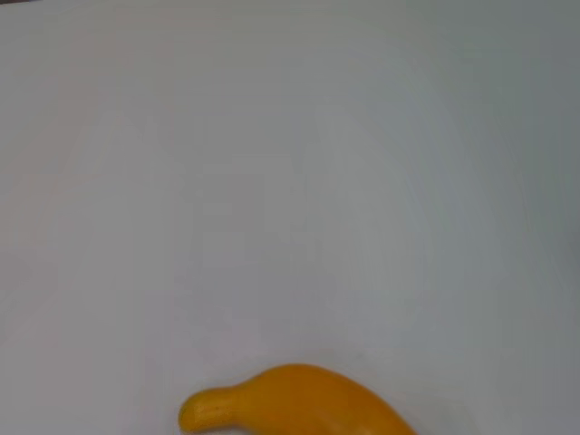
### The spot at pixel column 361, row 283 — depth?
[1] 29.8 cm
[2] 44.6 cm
[1]

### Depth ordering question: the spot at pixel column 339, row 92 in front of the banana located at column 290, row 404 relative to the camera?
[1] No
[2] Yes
[1]

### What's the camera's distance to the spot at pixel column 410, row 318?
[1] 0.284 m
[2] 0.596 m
[1]

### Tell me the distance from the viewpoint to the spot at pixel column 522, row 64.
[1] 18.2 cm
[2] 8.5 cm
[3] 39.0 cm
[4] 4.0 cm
[3]

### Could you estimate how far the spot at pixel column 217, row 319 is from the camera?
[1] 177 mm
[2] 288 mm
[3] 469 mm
[2]

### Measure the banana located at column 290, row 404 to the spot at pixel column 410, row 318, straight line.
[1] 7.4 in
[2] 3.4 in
[2]

